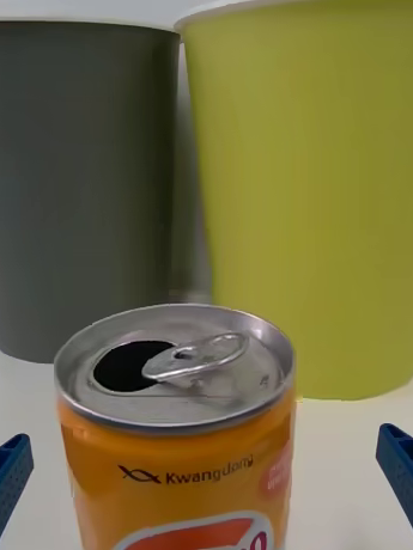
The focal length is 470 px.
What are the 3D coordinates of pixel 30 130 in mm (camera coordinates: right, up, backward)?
(-106, 86, -287)

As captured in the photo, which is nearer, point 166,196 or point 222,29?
point 222,29

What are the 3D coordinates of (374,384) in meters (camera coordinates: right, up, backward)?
(0.111, -0.073, -0.307)

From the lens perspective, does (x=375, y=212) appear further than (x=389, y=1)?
Yes

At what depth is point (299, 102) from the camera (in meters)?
0.235

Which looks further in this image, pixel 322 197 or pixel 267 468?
pixel 322 197

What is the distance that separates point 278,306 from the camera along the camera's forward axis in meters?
0.291

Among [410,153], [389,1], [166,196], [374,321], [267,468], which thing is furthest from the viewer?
[166,196]

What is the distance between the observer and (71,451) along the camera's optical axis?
89 millimetres

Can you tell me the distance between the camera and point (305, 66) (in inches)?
8.92

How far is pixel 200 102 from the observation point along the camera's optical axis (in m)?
0.282

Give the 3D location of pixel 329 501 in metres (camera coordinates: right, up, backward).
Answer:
(0.061, -0.113, -0.226)

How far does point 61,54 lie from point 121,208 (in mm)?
100

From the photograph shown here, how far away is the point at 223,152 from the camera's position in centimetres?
27.5

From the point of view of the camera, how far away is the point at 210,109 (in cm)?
27.4

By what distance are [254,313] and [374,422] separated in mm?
100

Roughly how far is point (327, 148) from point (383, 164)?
0.030 meters

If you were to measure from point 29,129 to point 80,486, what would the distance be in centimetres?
24.8

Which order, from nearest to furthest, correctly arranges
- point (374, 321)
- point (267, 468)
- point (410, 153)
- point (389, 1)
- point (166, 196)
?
point (267, 468)
point (389, 1)
point (410, 153)
point (374, 321)
point (166, 196)

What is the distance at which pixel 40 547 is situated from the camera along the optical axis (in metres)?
0.202

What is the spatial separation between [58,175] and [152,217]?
81 millimetres

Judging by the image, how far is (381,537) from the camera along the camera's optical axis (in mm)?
206

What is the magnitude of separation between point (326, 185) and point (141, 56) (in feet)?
0.473
